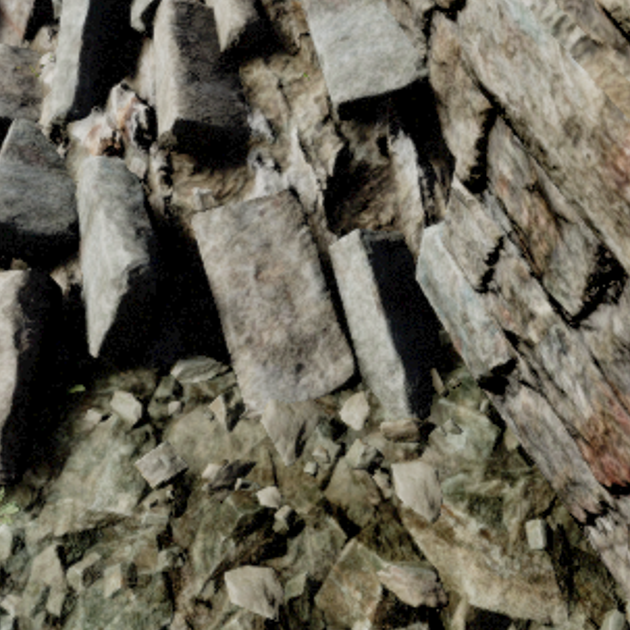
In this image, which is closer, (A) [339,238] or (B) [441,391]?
(B) [441,391]

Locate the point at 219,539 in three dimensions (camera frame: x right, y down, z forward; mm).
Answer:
(-257, 607, 1914)

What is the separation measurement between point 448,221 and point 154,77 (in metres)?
1.55

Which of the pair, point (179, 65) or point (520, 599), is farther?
point (179, 65)

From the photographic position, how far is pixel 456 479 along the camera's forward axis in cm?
197

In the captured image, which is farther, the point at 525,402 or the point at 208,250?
the point at 208,250

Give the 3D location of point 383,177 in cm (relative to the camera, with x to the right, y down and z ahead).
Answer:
(26, -51, 239)

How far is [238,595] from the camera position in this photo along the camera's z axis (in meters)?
1.79

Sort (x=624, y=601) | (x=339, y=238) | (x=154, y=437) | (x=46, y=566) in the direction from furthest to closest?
(x=339, y=238), (x=154, y=437), (x=46, y=566), (x=624, y=601)

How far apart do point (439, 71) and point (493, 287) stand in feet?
2.97

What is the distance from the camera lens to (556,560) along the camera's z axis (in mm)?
1814

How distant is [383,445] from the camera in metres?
2.05

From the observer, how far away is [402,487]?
1943 millimetres

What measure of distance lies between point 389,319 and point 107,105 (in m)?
1.54

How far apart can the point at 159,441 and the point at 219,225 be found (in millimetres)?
727

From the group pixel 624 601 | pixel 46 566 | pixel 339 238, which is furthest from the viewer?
pixel 339 238

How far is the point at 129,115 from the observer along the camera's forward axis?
260cm

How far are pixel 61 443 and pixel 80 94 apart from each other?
144 cm

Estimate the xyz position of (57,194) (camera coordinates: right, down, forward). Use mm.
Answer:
(-993, -478, 2594)

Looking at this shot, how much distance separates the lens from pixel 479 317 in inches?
73.1

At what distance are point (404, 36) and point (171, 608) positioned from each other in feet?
6.46

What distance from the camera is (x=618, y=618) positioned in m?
1.69

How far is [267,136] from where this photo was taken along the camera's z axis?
2.47 m
